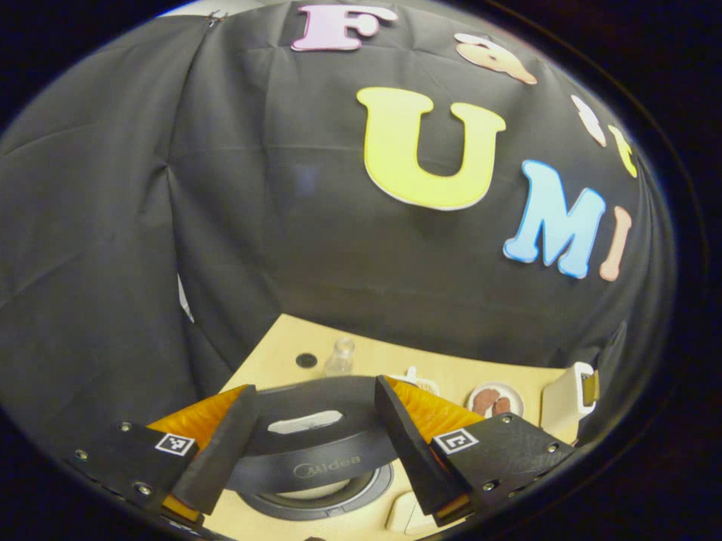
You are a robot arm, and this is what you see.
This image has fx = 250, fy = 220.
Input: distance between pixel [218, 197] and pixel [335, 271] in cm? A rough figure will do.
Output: 42 centimeters
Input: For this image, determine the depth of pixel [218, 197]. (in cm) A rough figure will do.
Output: 57 centimeters
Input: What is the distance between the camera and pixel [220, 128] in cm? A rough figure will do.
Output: 46 centimeters
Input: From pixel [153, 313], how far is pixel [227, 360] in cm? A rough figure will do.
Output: 49 centimeters
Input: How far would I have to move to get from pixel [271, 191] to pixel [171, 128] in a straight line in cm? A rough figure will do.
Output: 42 centimeters
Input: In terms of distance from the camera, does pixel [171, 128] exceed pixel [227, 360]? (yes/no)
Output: No
